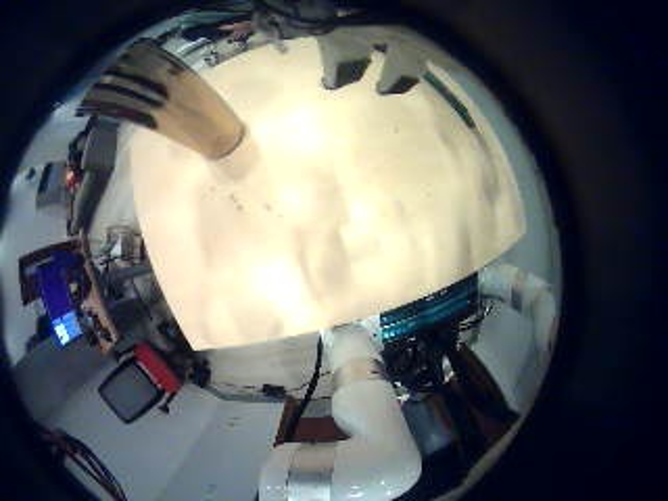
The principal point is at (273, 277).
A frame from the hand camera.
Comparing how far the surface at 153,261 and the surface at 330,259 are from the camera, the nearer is the surface at 330,259.
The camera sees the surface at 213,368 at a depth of 57.5 inches.
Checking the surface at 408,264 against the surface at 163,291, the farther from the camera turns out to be the surface at 163,291.
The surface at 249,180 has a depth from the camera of 9.9 inches.
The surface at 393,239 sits 8.7 inches from the camera.
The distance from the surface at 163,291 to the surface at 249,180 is 14.2 inches.
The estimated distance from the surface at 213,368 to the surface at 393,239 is 72.1 inches.
